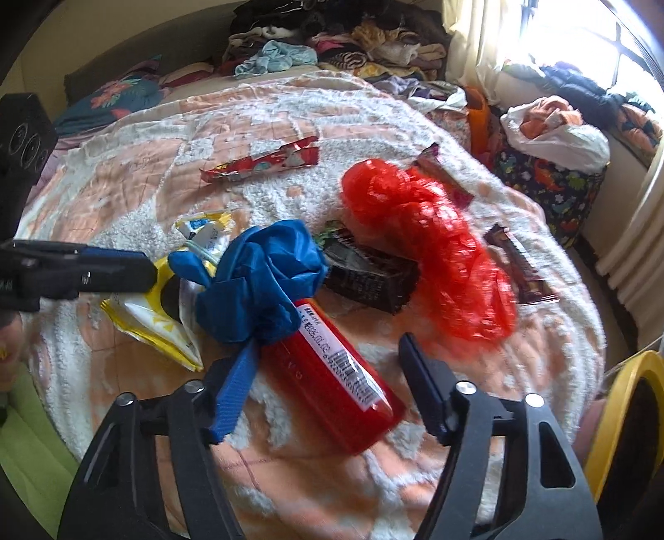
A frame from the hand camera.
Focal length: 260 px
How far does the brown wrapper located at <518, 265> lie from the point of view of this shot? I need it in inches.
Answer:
The depth is 6 in.
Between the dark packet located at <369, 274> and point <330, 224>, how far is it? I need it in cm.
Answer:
That's roughly 6 cm.
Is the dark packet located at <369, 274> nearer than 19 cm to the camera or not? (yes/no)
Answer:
Yes
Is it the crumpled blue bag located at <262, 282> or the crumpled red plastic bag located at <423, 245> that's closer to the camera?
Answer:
The crumpled blue bag is the nearer one.
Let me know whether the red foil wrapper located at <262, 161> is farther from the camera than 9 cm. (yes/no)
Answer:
Yes
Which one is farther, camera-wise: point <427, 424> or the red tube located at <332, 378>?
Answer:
I think the red tube located at <332, 378>.
